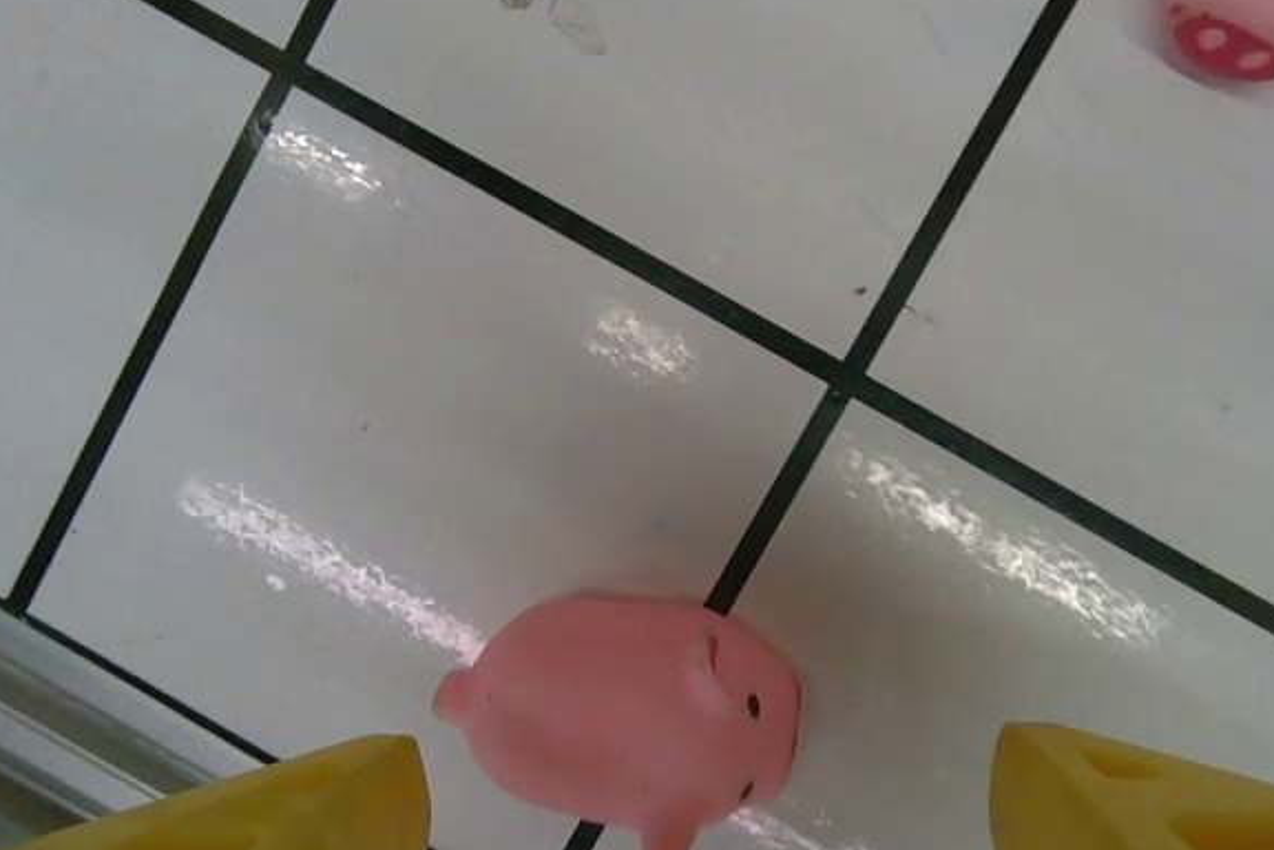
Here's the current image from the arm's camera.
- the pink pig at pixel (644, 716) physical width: 39 mm.
